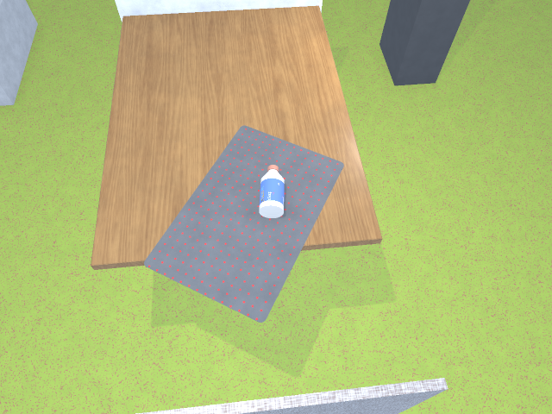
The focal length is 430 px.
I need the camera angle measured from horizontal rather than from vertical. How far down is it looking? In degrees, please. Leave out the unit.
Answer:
58
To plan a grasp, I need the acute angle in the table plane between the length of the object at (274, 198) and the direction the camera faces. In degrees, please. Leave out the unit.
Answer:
0
